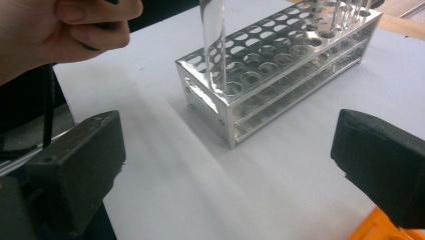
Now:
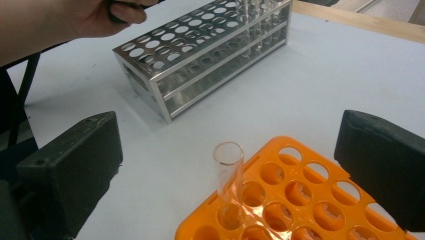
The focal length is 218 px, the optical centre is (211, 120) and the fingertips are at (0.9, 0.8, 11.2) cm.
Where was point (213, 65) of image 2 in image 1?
[287, 88]
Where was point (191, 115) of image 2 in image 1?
[258, 142]
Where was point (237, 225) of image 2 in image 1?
out of view
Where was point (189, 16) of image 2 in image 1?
[258, 26]
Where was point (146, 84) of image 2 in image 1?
[218, 107]
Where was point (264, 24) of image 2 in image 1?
[344, 41]
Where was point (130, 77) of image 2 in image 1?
[191, 92]
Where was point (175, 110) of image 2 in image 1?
[242, 135]
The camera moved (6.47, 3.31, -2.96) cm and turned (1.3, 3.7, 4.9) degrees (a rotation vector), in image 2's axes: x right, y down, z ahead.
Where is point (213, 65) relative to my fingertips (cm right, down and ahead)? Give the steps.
In image 1: (287, 88)
Lens distortion: small
Corrected for the turn = (287, 88) rotated by (-1.3, -3.7, -4.9) degrees = (269, 88)
Shift in x = 269 - 213 = 56 px
Pixels from centre = 269 - 211 = 58 px
Depth = (focal length * move right - pixels from centre * move ahead) / shift = (218 * 6.47 - 58 * (-2.96)) / 56 = (1410.46 - (-171.68)) / 56 = 1582.14 / 56 = 28.3 cm
Right of the camera = (x - centre x) * depth / focal length = (213 - 211) * 28.3 / 218 = 0.3 cm
Down from the camera = (y - centre y) * depth / focal length = (65 - 120) * 28.3 / 218 = -7.1 cm
Offset = (right, down, depth) - fingertips = (0.3, -7.1, 28.3) - (0.9, 0.8, 11.2) = (-0.6, -7.9, 17.1) cm
Would closing now pinch that exact spot? no
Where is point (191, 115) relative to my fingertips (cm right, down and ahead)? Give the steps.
In image 1: (258, 142)
Lens distortion: small
Corrected for the turn = (258, 142) rotated by (-1.3, -3.7, -4.9) degrees = (245, 143)
Shift in x = 245 - 191 = 54 px
Pixels from centre = 245 - 211 = 34 px
Depth = (focal length * move right - pixels from centre * move ahead) / shift = (218 * 6.47 - 34 * (-2.96)) / 54 = (1410.46 - (-100.64)) / 54 = 1511.1 / 54 = 28.0 cm
Right of the camera = (x - centre x) * depth / focal length = (191 - 211) * 28.0 / 218 = -2.6 cm
Down from the camera = (y - centre y) * depth / focal length = (115 - 120) * 28.0 / 218 = -0.6 cm
Offset = (right, down, depth) - fingertips = (-2.6, -0.6, 28.0) - (0.9, 0.8, 11.2) = (-3.5, -1.4, 16.8) cm
Would closing now pinch that exact spot? no
